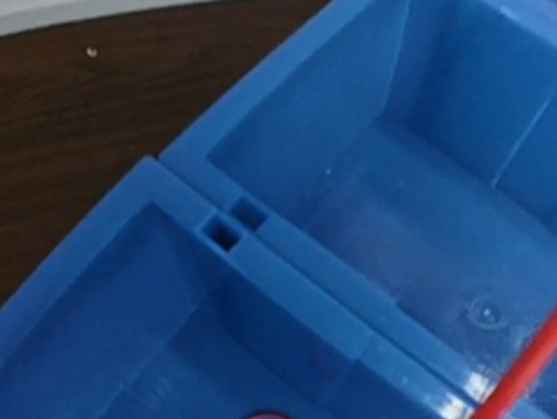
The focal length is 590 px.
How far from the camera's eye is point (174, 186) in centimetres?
18.0

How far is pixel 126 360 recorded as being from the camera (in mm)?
239

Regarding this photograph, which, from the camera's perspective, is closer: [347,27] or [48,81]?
[347,27]

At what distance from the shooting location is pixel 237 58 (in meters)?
0.35

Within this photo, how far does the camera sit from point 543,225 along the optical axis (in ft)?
0.98

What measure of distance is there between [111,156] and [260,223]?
168mm

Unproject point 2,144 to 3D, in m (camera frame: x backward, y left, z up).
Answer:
(-0.327, 0.165, 0.040)

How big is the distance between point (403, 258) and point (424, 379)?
0.14m

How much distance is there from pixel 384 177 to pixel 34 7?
11.09 inches

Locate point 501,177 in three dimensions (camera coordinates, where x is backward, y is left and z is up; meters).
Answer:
(-0.299, -0.119, 0.018)

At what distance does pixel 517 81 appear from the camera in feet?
0.80

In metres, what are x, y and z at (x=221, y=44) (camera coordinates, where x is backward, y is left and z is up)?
(-0.359, 0.036, 0.103)

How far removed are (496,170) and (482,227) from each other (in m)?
0.03

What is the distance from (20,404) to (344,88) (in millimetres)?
185

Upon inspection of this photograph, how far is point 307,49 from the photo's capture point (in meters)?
0.21

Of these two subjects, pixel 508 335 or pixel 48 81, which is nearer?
pixel 508 335

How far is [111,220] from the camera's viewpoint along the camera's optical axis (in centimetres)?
17.5

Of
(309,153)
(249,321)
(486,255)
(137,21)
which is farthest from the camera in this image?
(137,21)

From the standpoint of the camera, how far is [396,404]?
0.17 meters

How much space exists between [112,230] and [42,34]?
0.836ft

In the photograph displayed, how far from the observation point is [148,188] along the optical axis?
0.18 meters

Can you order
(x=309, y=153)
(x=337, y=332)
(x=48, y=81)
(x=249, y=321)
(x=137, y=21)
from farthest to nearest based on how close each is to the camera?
(x=137, y=21) > (x=48, y=81) > (x=309, y=153) > (x=249, y=321) > (x=337, y=332)

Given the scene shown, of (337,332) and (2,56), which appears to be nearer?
(337,332)
